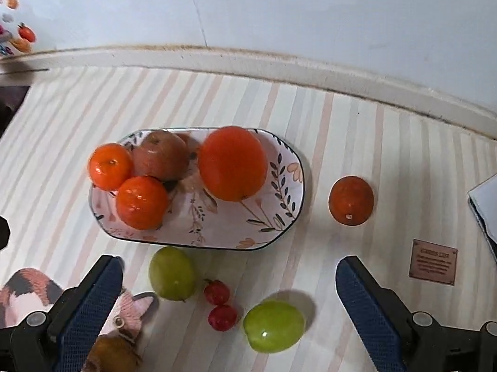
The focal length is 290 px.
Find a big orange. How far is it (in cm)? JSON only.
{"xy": [232, 162], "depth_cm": 29.8}
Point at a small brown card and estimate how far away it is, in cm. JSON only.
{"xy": [433, 262], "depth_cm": 28.4}
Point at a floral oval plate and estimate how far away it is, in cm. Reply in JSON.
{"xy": [279, 208], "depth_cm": 33.3}
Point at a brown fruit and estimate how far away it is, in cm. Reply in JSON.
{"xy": [111, 361], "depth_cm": 24.4}
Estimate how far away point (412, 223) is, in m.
0.311
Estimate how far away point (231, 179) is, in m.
0.300
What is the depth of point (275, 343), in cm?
24.4
